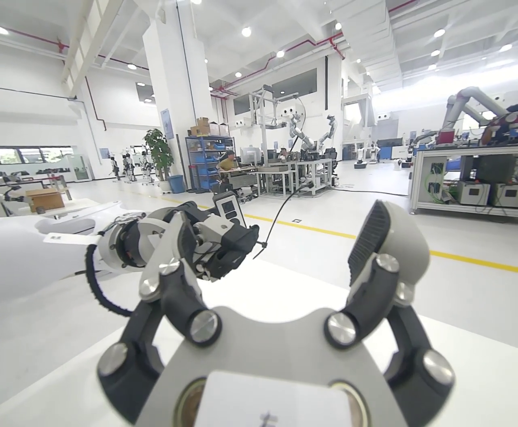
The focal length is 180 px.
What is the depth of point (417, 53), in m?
5.164
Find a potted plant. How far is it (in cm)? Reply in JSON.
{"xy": [155, 140], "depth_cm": 441.5}
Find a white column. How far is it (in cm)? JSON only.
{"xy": [173, 51], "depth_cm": 390.7}
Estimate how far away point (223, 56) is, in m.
5.444
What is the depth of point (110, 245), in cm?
20.4
